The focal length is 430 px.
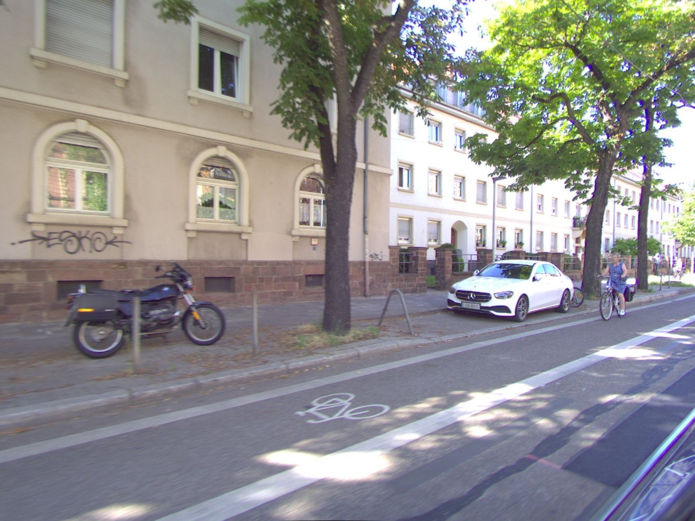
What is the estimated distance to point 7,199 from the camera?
25.1ft

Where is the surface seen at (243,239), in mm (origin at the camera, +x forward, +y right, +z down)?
(10921, -2668, -529)

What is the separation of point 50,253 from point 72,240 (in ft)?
1.44

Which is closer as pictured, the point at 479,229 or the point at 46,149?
the point at 46,149

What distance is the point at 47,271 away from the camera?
802cm

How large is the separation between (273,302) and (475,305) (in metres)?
5.16

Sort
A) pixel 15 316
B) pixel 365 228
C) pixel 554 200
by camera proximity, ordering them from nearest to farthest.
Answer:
pixel 15 316, pixel 365 228, pixel 554 200

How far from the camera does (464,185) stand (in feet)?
93.6

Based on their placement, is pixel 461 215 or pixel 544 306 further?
pixel 461 215

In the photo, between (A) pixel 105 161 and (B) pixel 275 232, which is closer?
(A) pixel 105 161

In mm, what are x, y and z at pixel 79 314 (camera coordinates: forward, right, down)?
(5354, -3399, 658)

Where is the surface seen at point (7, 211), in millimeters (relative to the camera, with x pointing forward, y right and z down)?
(7648, -6210, -867)

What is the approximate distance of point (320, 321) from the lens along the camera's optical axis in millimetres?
8186

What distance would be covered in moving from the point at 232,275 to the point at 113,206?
122 inches

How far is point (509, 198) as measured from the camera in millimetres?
32121

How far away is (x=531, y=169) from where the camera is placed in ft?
56.7

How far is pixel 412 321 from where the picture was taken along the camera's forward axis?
10025 millimetres

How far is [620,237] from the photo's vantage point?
45.4 metres

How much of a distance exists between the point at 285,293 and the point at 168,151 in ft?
14.9

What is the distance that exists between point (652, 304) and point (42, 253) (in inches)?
699

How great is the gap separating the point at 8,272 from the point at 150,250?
8.38 feet

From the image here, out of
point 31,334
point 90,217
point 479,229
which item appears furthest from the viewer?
point 479,229

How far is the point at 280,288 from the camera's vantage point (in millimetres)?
11604
